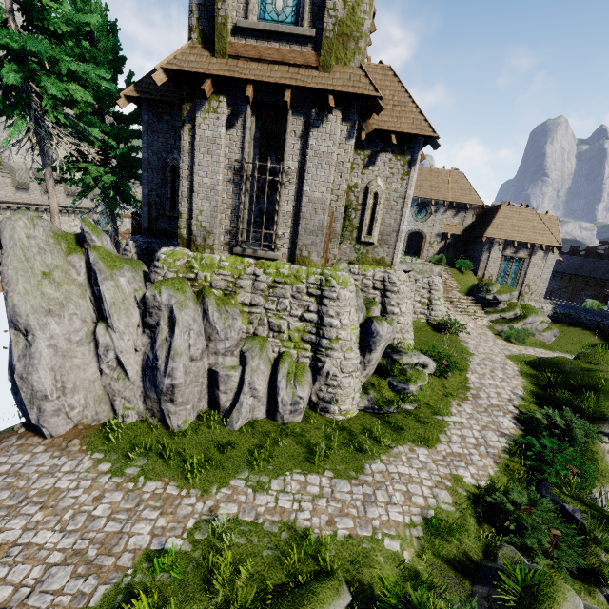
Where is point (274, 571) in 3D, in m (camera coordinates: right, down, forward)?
(-0.59, 5.29, 6.04)

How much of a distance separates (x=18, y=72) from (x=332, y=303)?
11.6 metres

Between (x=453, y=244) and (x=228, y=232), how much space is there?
1077 inches

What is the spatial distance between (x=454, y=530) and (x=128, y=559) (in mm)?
7278

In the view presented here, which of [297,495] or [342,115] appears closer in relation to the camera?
[297,495]

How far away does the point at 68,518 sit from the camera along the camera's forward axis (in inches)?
266

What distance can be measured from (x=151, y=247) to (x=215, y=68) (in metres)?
7.73

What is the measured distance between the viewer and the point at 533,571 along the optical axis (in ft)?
21.0

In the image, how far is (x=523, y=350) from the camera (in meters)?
20.1

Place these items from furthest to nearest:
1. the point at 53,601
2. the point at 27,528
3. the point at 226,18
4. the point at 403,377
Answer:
1. the point at 403,377
2. the point at 226,18
3. the point at 27,528
4. the point at 53,601

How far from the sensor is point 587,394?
1221cm

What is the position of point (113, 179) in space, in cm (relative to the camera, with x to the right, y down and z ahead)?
(-899, -590, 1435)

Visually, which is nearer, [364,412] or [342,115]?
[342,115]

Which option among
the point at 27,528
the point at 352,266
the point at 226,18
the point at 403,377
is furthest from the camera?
the point at 352,266

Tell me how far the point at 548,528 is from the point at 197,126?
15680mm

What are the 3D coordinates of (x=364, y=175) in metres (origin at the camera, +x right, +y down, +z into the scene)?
(2.66, -5.68, 13.42)

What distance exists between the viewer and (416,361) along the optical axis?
507 inches

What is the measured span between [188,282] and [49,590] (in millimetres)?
8197

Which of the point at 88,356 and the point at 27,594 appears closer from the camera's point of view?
the point at 27,594

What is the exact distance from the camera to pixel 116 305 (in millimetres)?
9875

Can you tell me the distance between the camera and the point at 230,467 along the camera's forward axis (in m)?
8.39

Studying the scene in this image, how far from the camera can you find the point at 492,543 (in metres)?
7.11

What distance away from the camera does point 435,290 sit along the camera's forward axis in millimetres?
20844
